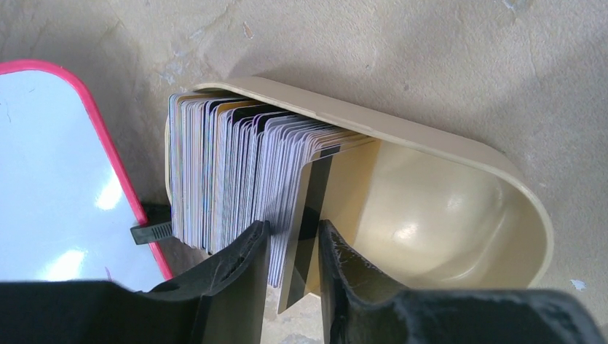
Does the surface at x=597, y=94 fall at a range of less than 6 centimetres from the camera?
no
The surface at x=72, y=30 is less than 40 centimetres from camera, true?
yes
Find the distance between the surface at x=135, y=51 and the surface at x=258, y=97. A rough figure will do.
13 centimetres
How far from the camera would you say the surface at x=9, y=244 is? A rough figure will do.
20 centimetres
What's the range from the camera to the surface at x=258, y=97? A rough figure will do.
13 centimetres
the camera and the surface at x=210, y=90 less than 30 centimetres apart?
yes
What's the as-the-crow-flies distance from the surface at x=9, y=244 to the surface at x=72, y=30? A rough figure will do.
15 centimetres
